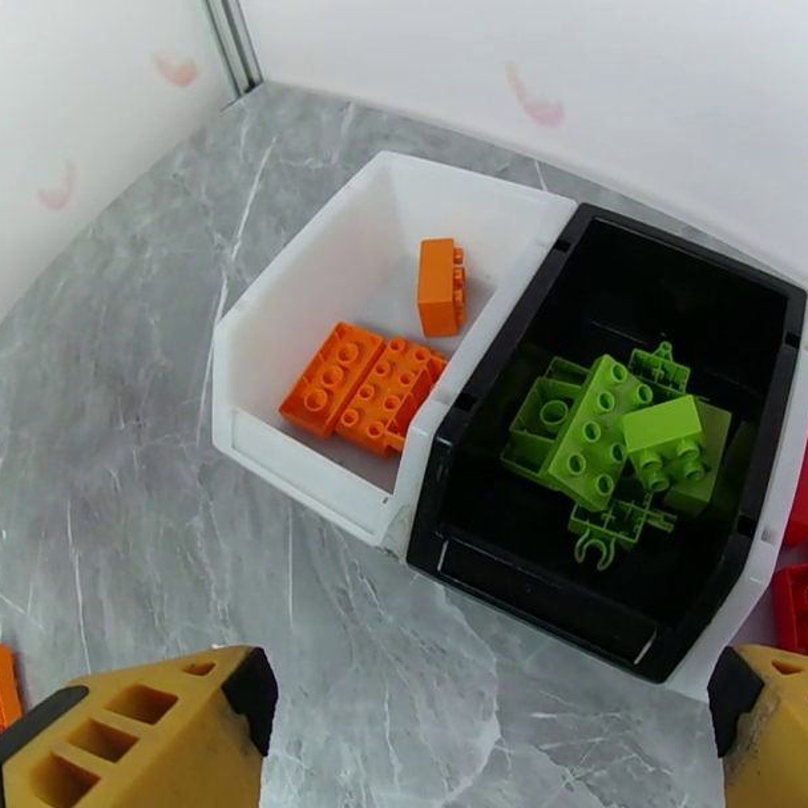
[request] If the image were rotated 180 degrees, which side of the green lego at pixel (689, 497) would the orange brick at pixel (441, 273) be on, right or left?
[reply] right
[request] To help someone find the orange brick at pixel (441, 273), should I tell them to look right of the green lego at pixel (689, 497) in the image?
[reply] no
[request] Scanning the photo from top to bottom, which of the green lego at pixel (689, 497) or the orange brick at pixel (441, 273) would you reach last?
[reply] the green lego
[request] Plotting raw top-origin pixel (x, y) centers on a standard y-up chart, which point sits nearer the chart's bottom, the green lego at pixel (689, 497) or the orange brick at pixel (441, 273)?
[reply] the orange brick
